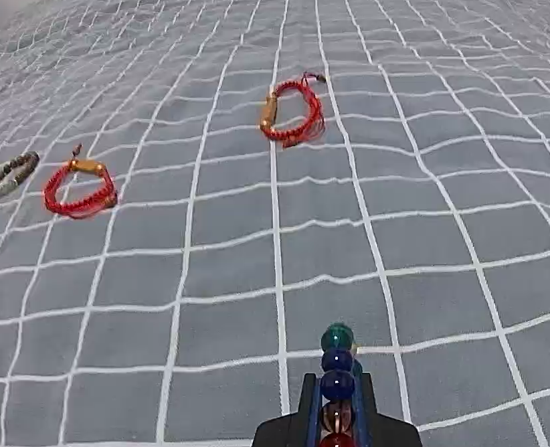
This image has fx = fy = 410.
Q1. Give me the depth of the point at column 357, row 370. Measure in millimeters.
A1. ~115 millimeters

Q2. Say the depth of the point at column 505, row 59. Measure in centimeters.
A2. ~36.6 centimeters

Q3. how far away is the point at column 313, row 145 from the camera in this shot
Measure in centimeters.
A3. ~26.4 centimeters

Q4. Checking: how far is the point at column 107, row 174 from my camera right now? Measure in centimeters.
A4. ~26.9 centimeters

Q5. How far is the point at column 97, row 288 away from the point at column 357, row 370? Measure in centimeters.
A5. ~14.7 centimeters

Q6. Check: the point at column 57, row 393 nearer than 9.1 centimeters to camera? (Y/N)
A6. N

